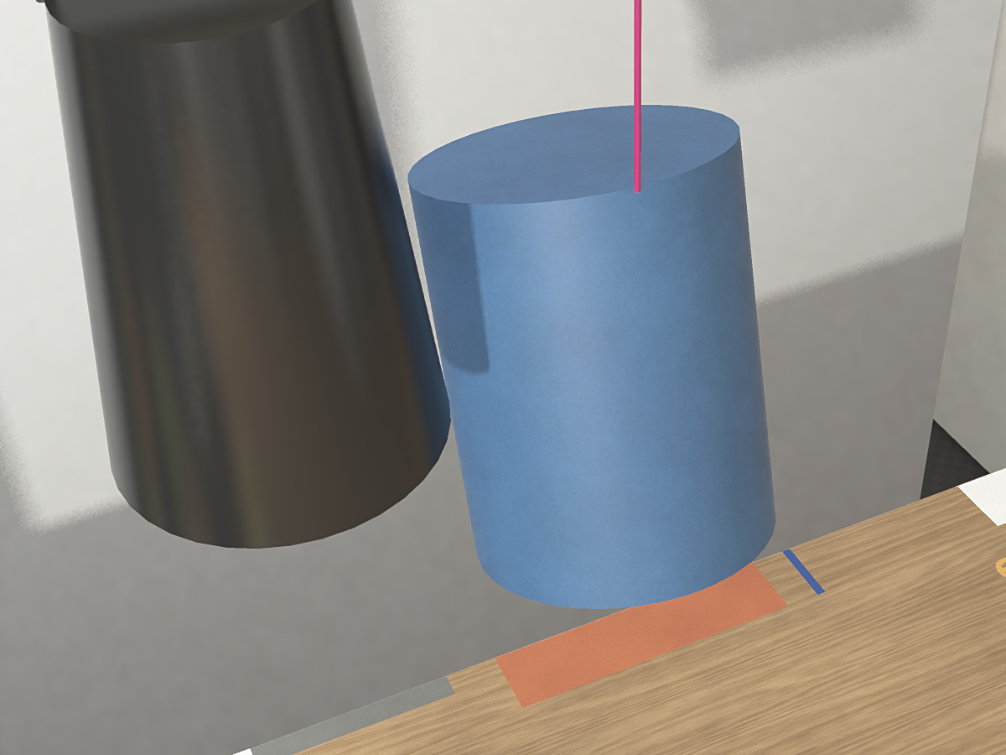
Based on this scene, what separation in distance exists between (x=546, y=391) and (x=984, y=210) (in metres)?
1.161

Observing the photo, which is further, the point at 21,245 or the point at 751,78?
the point at 751,78

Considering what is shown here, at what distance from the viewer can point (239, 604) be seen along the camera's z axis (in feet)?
3.281

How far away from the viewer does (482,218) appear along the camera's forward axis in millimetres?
330

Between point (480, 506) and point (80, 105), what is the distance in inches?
6.25

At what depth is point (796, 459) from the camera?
1150mm

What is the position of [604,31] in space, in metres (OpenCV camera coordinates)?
(0.058, -0.198, 0.858)

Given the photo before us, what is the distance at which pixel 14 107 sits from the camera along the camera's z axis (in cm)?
74.4

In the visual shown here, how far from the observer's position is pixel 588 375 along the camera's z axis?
1.110ft

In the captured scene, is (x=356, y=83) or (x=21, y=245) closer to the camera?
(x=356, y=83)

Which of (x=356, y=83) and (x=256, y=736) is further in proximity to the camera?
(x=256, y=736)

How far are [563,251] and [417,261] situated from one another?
0.576 meters

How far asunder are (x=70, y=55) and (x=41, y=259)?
22.67 inches

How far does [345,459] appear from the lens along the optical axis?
0.289 m

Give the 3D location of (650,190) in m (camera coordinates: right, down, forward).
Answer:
(0.032, -0.041, 0.324)

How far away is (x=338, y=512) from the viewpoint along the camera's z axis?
0.294 meters

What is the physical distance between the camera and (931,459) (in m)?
1.551
